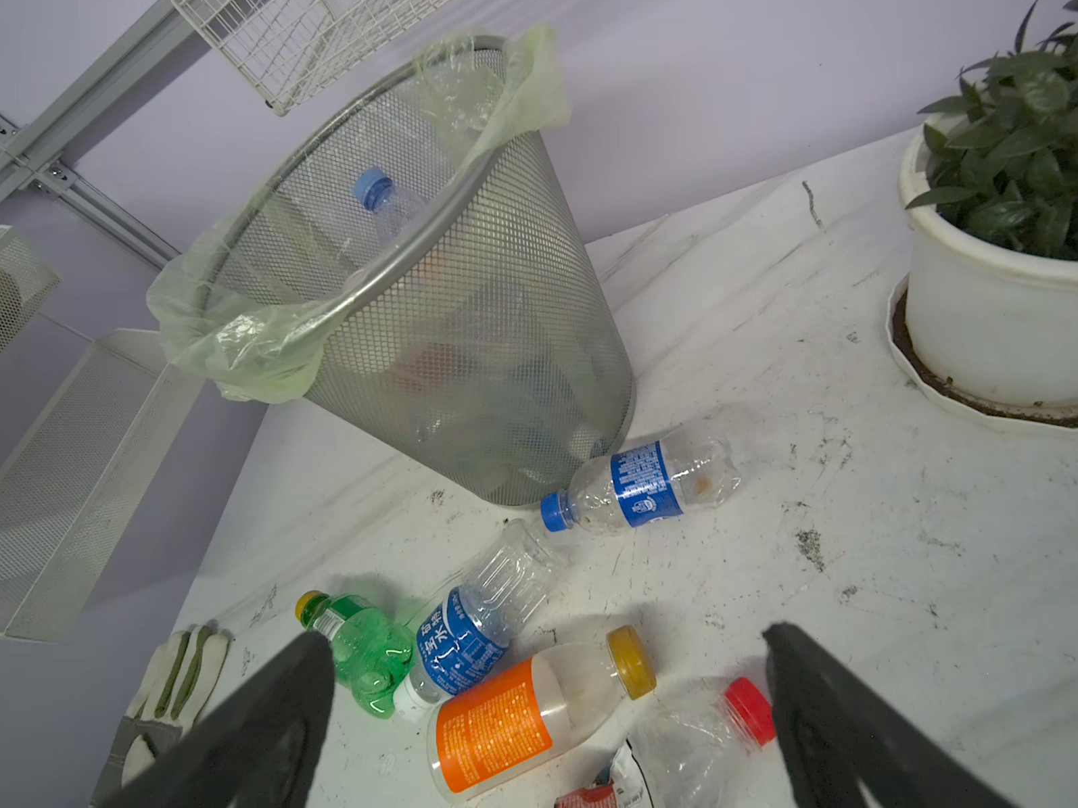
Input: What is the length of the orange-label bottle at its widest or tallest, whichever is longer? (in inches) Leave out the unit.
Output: 3.0
